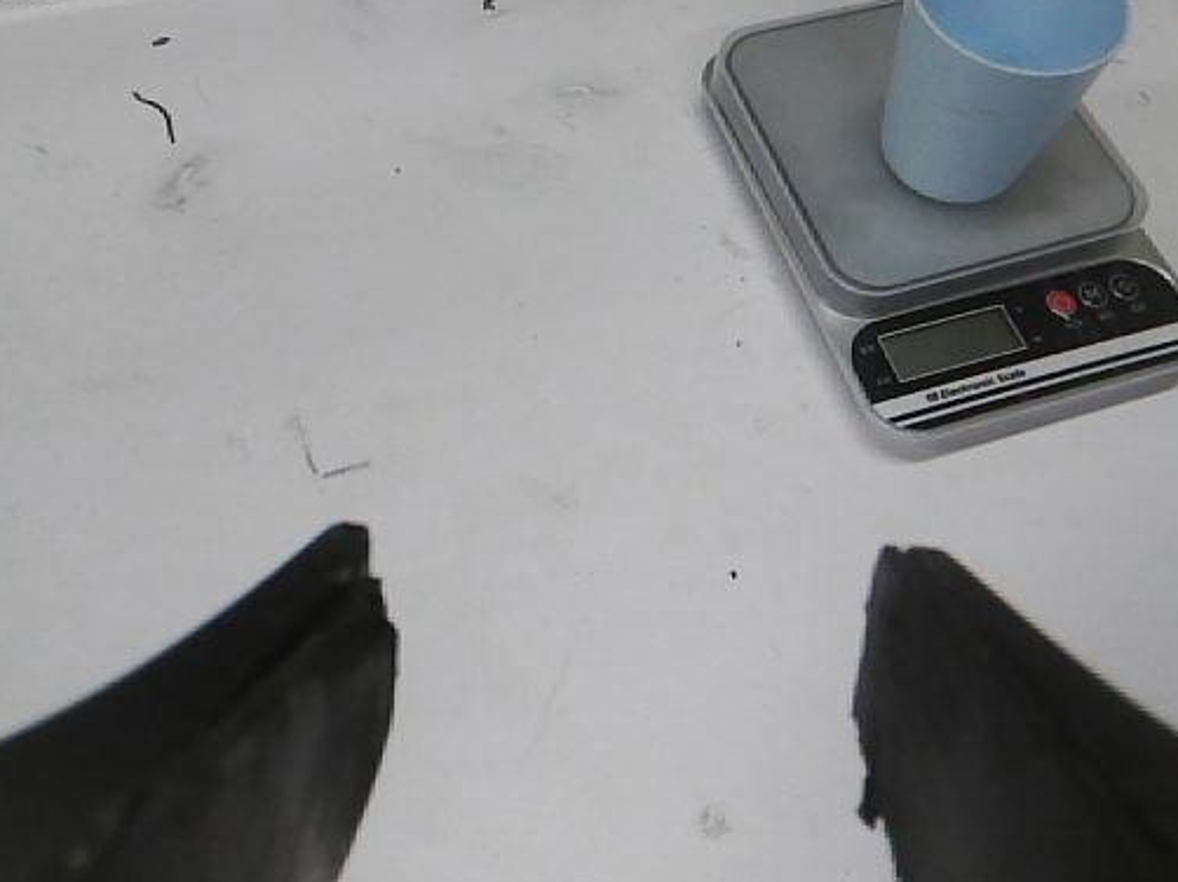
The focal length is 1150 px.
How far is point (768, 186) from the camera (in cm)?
46.3
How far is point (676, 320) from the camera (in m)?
0.46
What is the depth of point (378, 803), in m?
0.35
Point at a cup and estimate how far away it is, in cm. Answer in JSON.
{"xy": [1012, 15], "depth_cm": 43.4}
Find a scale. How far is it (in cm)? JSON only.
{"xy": [975, 322], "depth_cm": 44.0}
